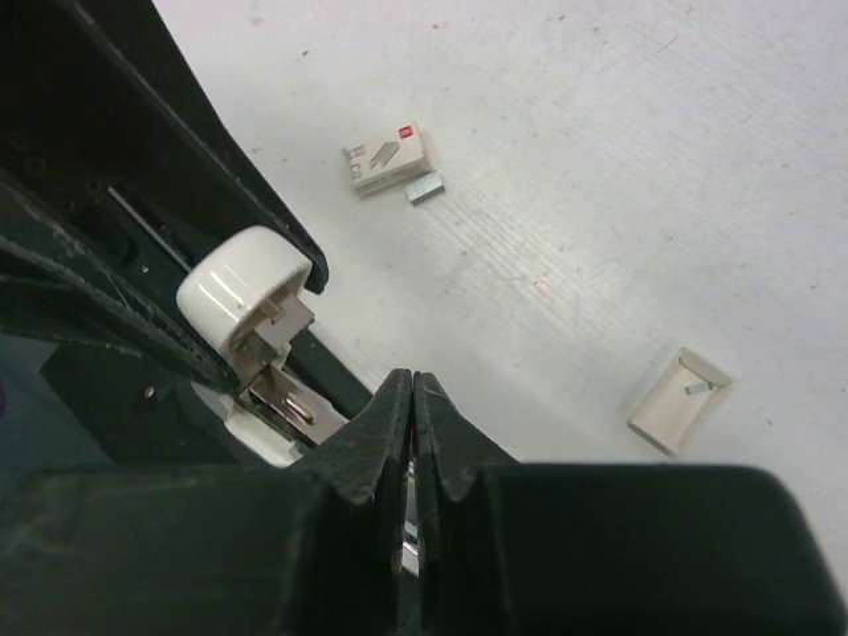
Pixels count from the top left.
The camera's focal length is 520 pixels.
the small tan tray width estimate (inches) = 1.3
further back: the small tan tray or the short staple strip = short staple strip
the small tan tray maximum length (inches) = 2.2
